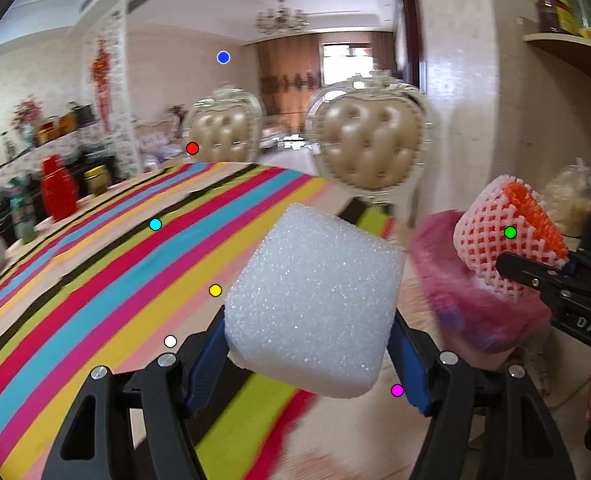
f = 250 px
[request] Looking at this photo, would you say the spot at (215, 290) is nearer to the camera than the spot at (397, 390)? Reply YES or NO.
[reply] NO
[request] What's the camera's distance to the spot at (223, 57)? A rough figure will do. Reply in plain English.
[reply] Looks like 3941 mm.
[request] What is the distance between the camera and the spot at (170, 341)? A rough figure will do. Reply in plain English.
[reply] It's roughly 224 mm from the lens.
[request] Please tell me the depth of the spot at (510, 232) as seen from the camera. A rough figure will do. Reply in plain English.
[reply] About 127 mm.
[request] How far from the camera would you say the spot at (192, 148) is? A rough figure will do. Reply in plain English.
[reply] Maybe 1362 mm.
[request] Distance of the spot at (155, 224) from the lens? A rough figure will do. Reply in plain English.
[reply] Estimated at 475 mm.
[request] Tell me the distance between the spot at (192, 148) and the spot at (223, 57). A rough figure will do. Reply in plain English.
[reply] My estimate is 4094 mm.
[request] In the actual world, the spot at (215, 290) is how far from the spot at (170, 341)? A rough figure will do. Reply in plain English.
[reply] Roughly 87 mm in a straight line.
